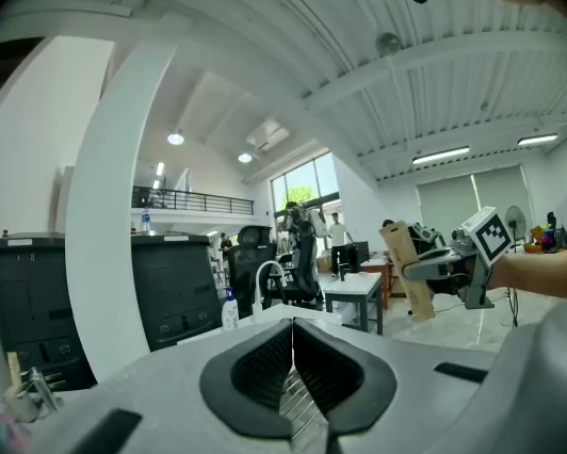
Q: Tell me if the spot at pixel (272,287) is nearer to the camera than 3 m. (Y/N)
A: Y
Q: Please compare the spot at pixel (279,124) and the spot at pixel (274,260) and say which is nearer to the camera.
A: The spot at pixel (274,260)
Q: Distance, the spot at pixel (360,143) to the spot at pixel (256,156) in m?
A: Roughly 4.72 m
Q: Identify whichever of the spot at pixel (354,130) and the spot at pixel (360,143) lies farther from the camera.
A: The spot at pixel (360,143)
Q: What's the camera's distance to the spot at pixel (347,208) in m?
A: Roughly 4.89 m
